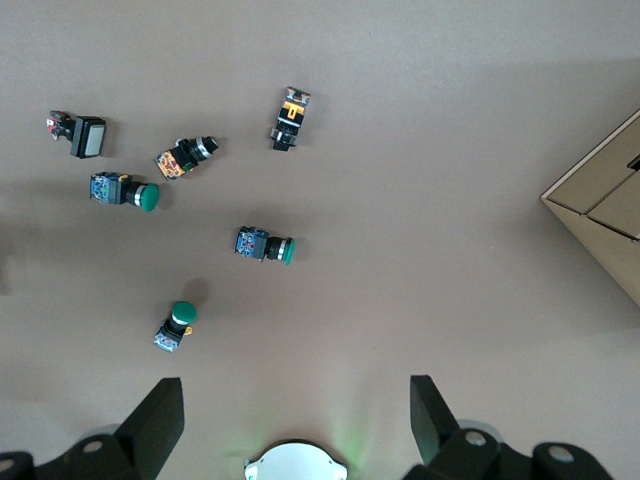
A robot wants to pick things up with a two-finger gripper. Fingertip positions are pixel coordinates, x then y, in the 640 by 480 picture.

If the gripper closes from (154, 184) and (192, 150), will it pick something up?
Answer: No

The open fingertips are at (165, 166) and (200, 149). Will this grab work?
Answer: No

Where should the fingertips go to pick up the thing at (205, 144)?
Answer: [[174, 133], [203, 171]]

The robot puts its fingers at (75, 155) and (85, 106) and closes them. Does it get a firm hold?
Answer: Yes

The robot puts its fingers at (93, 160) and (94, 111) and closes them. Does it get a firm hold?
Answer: Yes

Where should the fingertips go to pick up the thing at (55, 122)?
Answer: [[76, 102], [82, 168]]

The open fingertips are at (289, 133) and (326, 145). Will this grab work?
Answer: No

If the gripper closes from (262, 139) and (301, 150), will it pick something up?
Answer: Yes

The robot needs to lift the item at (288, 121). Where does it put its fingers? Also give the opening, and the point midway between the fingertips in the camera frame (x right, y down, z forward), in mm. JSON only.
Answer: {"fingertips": [[272, 114], [308, 128]], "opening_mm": 49, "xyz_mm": [-40, -152, 488]}

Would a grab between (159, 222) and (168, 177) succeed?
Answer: No

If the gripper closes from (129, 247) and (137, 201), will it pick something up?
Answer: No

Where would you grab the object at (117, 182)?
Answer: [[127, 208], [130, 167]]

